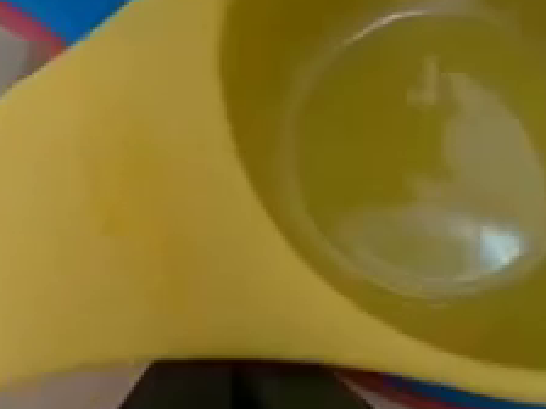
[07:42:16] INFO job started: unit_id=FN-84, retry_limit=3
How far is the yellow cup at (447, 135) from where the picture was taken? Round it. Say it as you would aloud.
Answer:
Fourteen centimetres
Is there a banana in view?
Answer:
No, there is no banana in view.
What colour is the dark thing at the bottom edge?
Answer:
It is black.
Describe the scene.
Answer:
A smooth yellow object with a round hollow fills most of this blurry close-up, and light reflects off the bottom of the hollow. Bits of blue, red and pale surfaces show around its edges, and something dark sits at the bottom of the view.
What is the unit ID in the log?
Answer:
FN-84
What depth does the camera see the point at (49, 8) at? Round it. Say it as you would aloud.
Answer:
Ten centimetres
